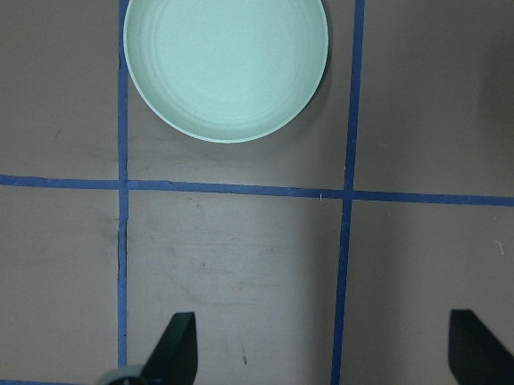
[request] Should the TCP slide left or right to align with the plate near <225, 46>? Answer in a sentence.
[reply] In the photo, the plate near <225, 46> is found to the left of the gripper.
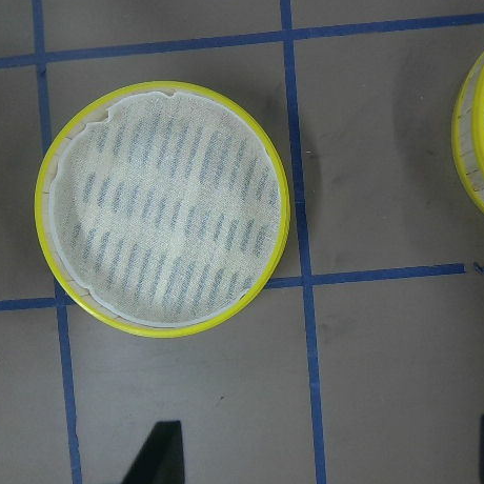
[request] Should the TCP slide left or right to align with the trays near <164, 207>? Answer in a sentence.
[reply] In the photo, the trays near <164, 207> is found to the left of the gripper.
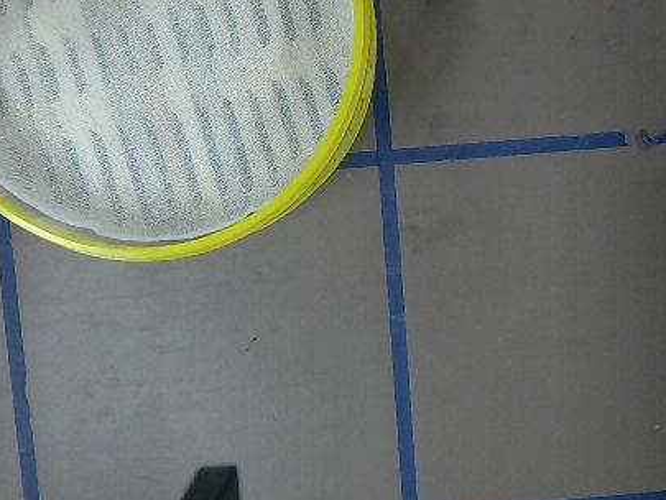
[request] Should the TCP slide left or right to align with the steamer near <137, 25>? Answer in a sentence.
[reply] In the photo, the steamer near <137, 25> is found to the left of the gripper.
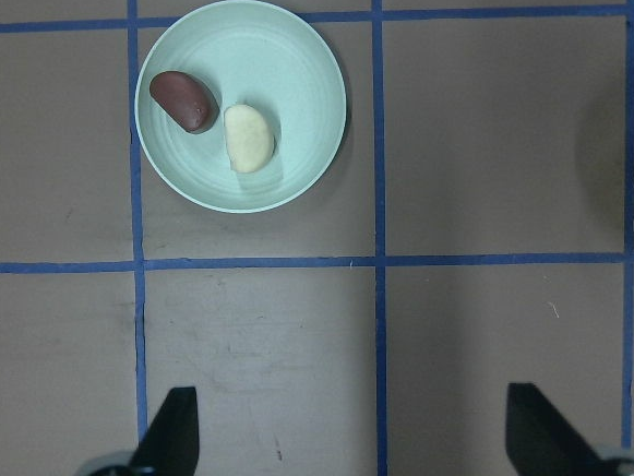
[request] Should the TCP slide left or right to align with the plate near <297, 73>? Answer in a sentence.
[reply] In the photo, the plate near <297, 73> is found to the left of the gripper.
